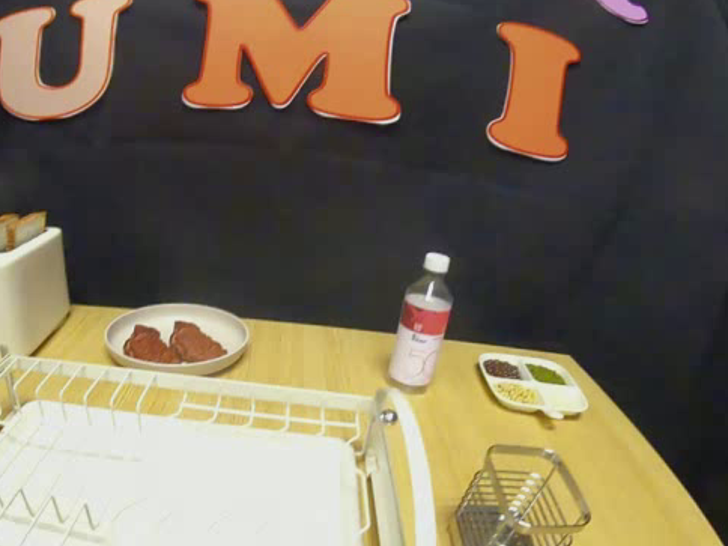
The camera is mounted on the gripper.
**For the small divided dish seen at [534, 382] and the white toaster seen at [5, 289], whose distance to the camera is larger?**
The small divided dish is more distant.

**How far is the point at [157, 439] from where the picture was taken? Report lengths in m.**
Looks like 0.394 m.

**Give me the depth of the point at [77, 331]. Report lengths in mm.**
The camera is 608 mm from the point at [77, 331].

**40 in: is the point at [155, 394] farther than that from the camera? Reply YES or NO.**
NO

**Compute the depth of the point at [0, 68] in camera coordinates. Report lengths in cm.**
I'd say 65.9 cm.

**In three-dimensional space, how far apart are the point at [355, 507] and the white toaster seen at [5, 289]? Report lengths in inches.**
Approximately 18.3 in.

